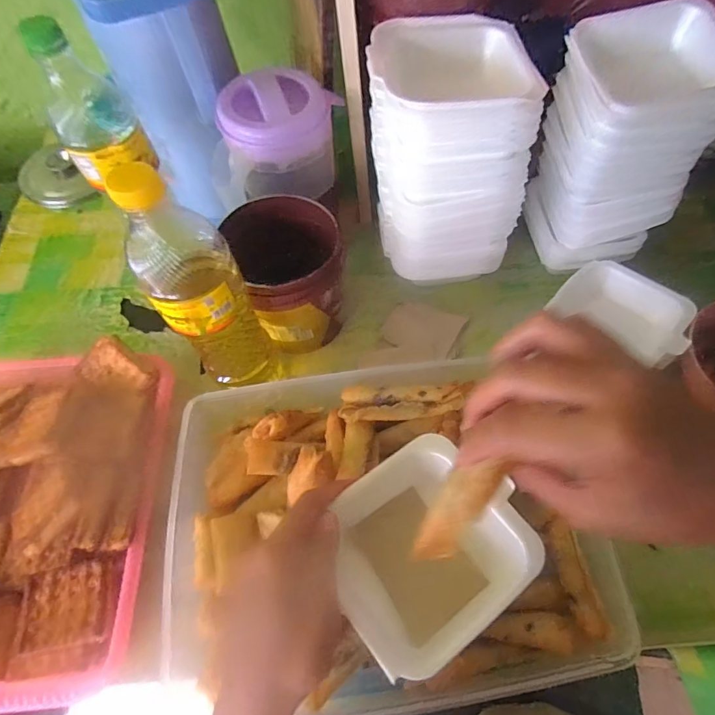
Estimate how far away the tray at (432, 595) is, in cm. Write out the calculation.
Opposite edges: (342, 612), (514, 488)
Actual size: about 14.8 cm
Apparent size = sqrt((514 - 342)^2 + (612 - 488)^2) = 212 px
Focal length: about 440 px
Distance from the camera = focal length * actual size / apparent size = 440 * 14.8 / 212 = 30.7 cm
